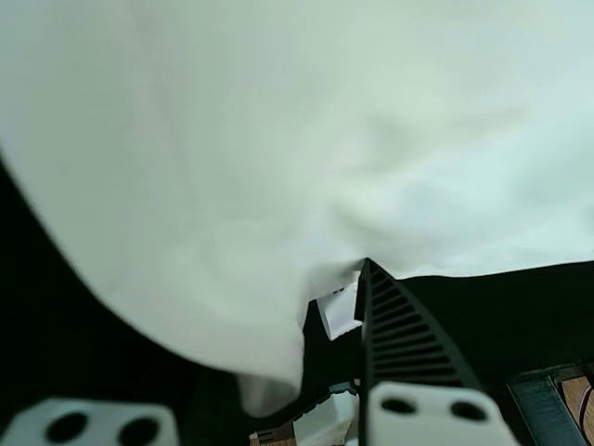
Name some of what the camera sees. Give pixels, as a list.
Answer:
- shirt [279, 139]

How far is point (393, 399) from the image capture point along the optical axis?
0.312ft

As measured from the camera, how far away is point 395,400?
9.5cm
